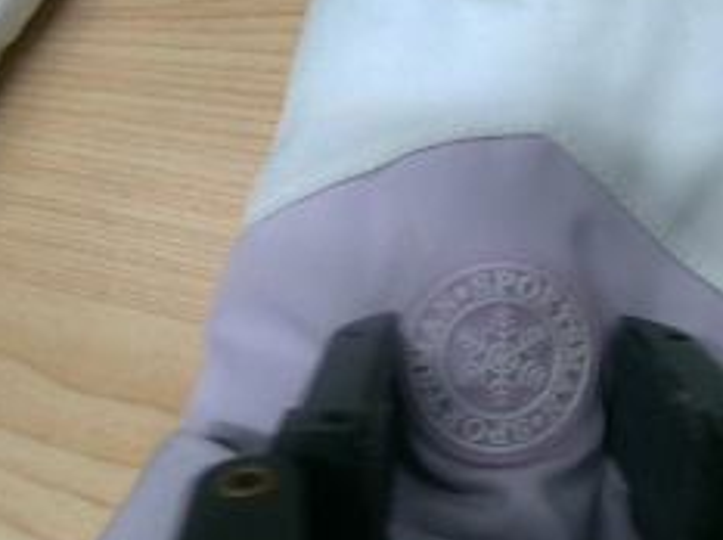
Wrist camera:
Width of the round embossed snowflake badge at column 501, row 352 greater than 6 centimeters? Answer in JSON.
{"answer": false}

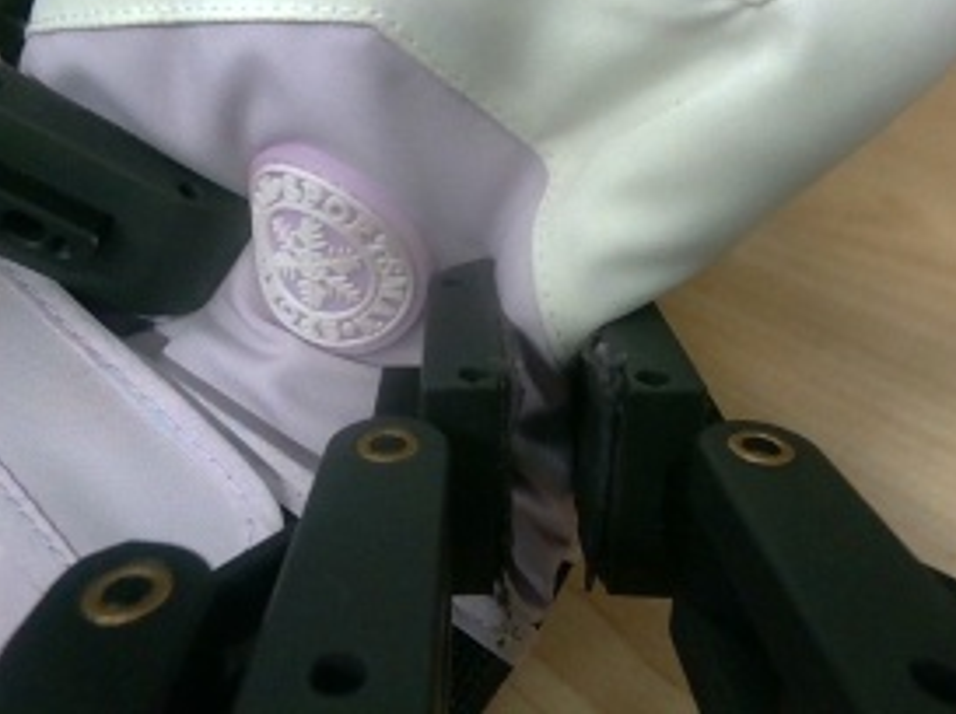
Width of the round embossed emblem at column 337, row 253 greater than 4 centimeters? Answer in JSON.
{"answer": false}

